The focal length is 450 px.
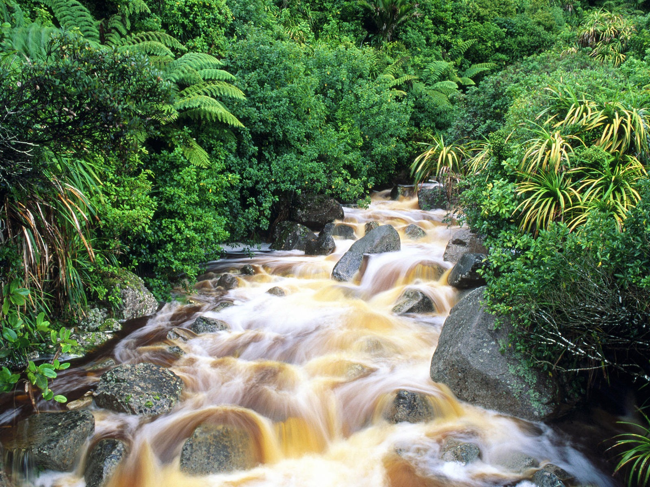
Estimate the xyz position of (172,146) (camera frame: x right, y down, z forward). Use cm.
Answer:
(-264, -168, 780)

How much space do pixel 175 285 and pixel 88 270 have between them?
6.05 ft

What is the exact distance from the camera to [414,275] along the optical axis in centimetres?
805

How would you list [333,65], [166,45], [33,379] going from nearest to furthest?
[33,379] → [166,45] → [333,65]

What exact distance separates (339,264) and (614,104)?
16.3 ft

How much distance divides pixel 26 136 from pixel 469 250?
6806 mm

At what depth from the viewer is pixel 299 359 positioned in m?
5.81

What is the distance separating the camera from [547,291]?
423 cm

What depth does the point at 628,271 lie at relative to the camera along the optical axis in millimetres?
3676

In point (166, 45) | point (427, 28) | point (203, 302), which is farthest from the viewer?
point (427, 28)

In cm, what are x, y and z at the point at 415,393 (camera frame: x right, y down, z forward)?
(96, 159, 477)

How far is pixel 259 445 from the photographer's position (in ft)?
14.1

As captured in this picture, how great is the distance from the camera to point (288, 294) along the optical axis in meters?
7.88

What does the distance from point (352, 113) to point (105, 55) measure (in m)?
8.23

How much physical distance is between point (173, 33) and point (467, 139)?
7.90 m

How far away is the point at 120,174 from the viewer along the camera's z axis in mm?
6480

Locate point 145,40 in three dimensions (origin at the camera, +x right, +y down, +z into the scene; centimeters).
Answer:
(-347, -393, 870)

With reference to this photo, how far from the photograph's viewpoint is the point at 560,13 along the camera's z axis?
67.4ft

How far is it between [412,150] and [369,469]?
11.1 metres

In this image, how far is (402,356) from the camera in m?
5.80

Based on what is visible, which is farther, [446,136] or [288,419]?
[446,136]

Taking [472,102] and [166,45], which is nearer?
[166,45]

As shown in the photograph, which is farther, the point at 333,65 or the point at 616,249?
the point at 333,65
